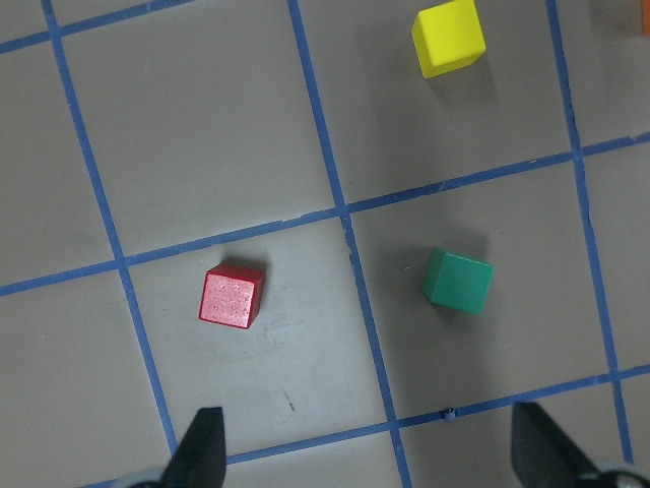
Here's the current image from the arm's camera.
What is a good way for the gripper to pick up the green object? Line the fingers up with two opposite sides and close them gently.
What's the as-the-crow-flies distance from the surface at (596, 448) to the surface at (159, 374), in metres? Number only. 0.474
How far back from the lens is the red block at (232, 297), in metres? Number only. 0.444
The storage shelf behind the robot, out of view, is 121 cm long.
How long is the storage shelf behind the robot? The storage shelf is 121 cm long.
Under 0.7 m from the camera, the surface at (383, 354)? yes
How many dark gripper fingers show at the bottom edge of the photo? Two
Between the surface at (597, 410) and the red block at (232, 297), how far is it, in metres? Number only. 0.400
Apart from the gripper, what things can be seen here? Colored blocks and a surface with blue grid lines
